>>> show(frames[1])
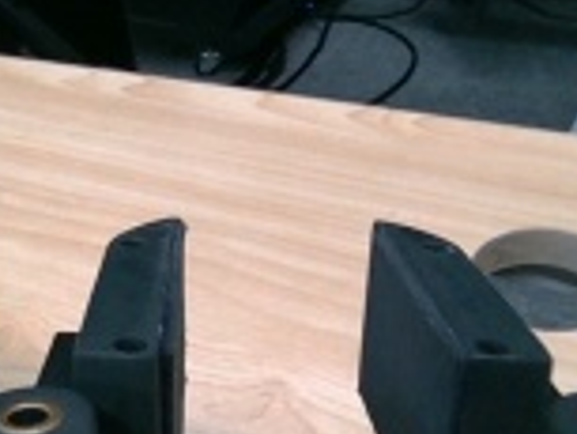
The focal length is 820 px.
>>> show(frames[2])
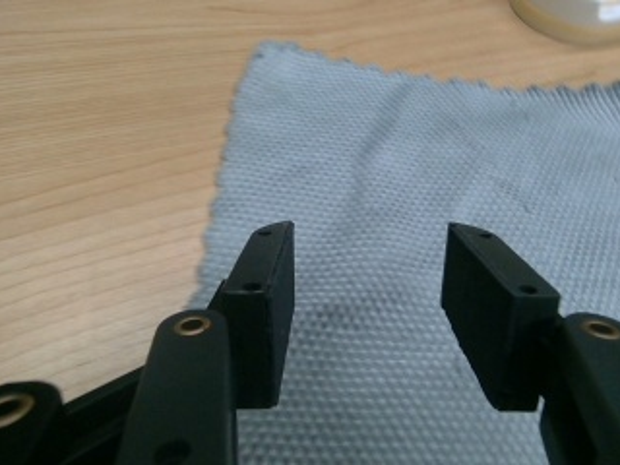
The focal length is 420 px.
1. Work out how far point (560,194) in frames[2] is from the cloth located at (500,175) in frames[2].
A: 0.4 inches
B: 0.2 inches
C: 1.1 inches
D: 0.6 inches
C
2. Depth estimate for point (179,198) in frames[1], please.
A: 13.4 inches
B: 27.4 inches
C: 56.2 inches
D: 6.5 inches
A
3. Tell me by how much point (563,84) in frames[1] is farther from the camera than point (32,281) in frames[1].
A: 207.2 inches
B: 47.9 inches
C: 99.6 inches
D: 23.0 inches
B
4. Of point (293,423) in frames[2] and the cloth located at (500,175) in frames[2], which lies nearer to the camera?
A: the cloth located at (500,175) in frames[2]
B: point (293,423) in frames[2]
B
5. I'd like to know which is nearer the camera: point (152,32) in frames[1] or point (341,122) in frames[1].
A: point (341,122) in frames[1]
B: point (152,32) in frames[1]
A
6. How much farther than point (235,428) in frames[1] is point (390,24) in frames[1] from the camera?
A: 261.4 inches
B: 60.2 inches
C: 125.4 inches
B
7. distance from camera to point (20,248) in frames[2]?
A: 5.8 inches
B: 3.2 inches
A
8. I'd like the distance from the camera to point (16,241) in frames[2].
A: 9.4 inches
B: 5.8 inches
B
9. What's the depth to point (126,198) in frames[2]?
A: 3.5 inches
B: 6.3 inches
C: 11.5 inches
B
